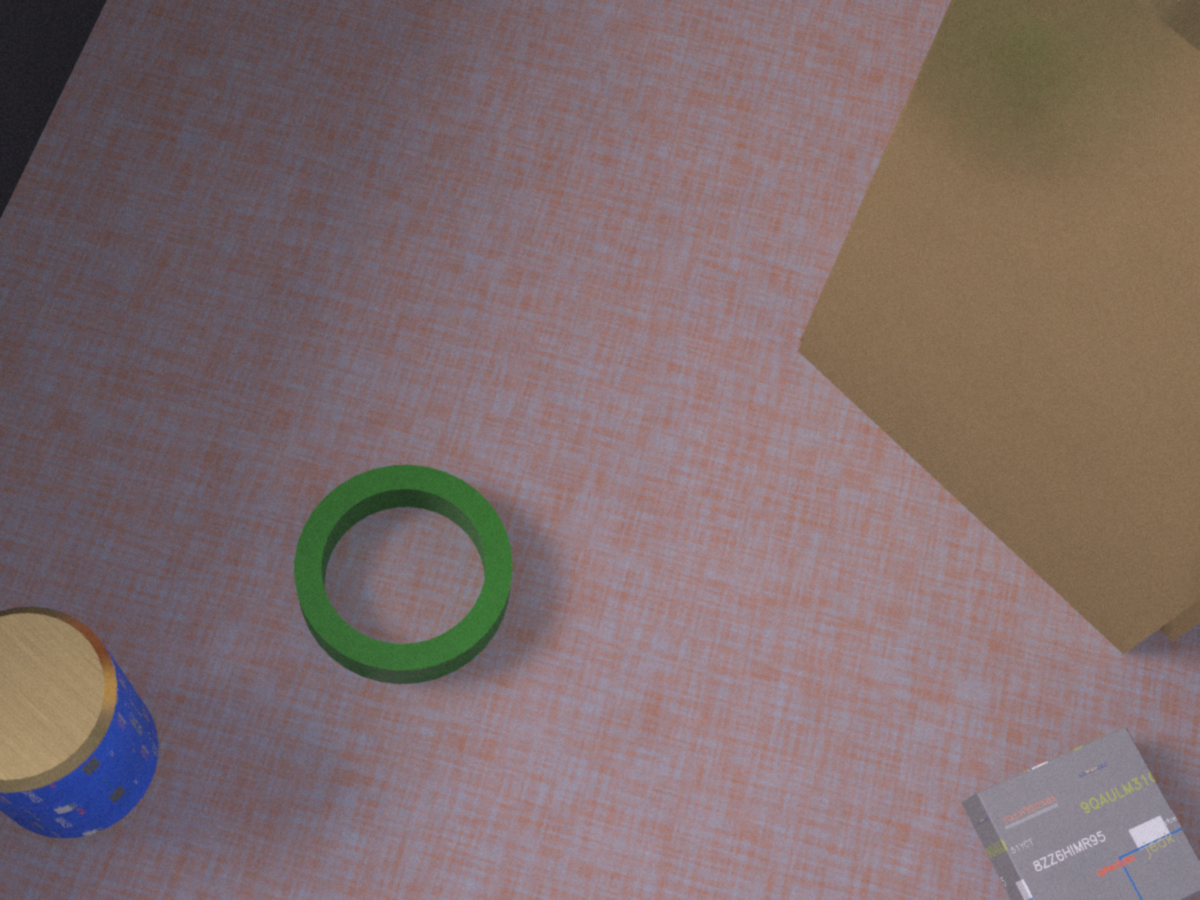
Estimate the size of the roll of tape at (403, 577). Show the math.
Physical span ≈ 10.4 cm
Opposite edges: (403, 465), (403, 683)
Span in the image = 683 - 465 = 218 px
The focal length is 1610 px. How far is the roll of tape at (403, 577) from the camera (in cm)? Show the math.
Depth = focal length * physical span / span in the image = 1610 * 10.4 / 218 = 76.8 cm
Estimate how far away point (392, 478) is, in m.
0.766
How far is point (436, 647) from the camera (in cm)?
73.5
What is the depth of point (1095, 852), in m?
0.724
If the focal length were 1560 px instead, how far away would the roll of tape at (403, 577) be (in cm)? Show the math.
Depth = focal length * physical span / span in the image = 1560 * 10.4 / 218 = 74.4 cm
